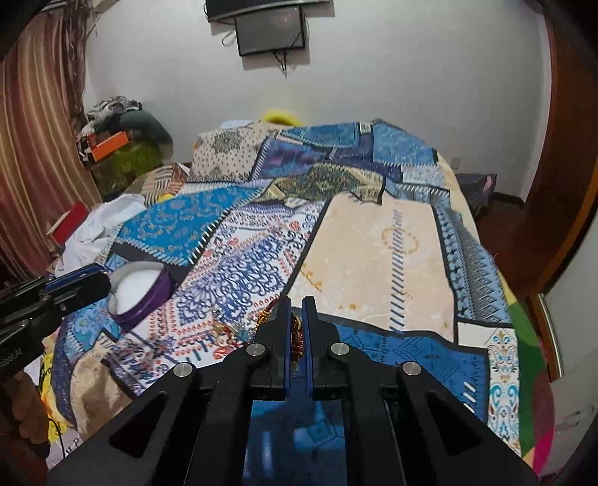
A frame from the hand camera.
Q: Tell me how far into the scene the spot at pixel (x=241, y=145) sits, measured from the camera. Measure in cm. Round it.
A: 62 cm.
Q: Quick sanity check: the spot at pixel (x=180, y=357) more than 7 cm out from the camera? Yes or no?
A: Yes.
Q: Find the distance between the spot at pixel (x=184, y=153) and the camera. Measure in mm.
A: 1581 mm.
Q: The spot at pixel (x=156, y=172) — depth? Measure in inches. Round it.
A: 40 in.
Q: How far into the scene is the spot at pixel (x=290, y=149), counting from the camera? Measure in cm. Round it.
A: 64 cm.
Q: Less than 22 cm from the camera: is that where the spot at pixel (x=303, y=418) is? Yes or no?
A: Yes.
